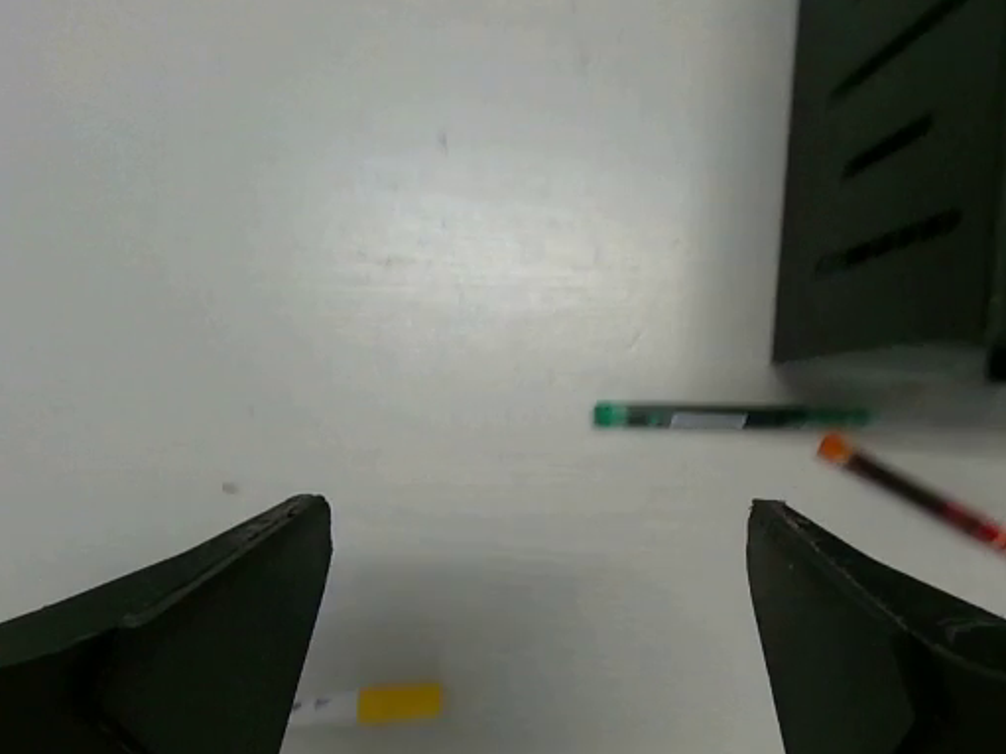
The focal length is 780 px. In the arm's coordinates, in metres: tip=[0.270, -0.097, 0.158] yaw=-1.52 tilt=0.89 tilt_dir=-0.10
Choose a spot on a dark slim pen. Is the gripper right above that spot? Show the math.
Dark slim pen: pixel (725, 418)
Spot straight below the gripper: (480, 469)
Offset right in the picture: about 0.097 m
Offset up in the picture: about 0.020 m
Picture right, in the arm's axes = (cos(yaw), sin(yaw)) = (cos(-1.52), sin(-1.52)) = (0.051, -0.999)
Picture up, in the arm's axes = (-sin(yaw), cos(yaw)) = (0.999, 0.051)
Move = offset right * picture right + offset up * picture up = 0.097 * (0.051, -0.999) + 0.020 * (0.999, 0.051) = (0.025, -0.096) m
Goal = tip + move = (0.270, -0.097) + (0.025, -0.096) = (0.295, -0.193) m
Length of the move = sqrt(0.025^2 + (-0.096)^2) = 0.099 m
Lined up (within 0.02 m)? 0.099 >= 0.02, so no
